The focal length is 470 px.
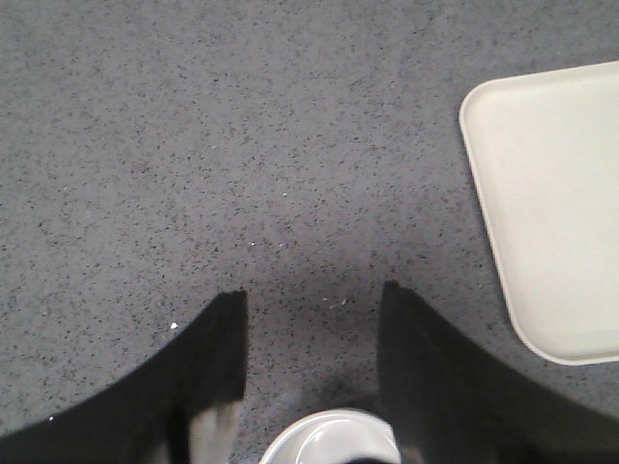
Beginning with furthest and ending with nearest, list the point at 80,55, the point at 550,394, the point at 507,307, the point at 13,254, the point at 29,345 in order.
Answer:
the point at 80,55 > the point at 13,254 > the point at 29,345 > the point at 507,307 > the point at 550,394

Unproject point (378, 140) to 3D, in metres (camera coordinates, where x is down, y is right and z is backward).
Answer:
(-0.058, 0.057, -0.394)

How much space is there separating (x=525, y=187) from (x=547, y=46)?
0.132 m

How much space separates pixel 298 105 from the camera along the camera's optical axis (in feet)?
1.358

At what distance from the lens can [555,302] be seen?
334mm

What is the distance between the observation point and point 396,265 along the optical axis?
1.175 ft

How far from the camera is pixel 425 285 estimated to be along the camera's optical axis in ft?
1.149

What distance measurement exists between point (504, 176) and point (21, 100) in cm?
43.6

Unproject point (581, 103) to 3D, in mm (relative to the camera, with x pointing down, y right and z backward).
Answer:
(-85, 216, -380)

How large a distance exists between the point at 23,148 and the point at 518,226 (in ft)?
1.397

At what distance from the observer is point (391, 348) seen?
0.109m

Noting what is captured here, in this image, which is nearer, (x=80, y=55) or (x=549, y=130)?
(x=549, y=130)

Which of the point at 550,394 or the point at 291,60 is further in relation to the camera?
the point at 291,60

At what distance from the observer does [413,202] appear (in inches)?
14.67

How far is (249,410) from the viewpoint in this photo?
0.336 m

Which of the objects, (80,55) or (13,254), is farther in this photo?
(80,55)

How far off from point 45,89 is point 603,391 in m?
0.517

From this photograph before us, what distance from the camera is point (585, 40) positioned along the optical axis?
40.2 cm

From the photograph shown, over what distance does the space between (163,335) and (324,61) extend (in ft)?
0.880

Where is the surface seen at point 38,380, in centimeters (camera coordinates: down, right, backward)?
(12.8, -20.5, -36.1)

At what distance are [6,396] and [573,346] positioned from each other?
411 mm

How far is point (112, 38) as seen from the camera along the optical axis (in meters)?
0.462

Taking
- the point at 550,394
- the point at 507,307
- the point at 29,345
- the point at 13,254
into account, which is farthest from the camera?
the point at 13,254
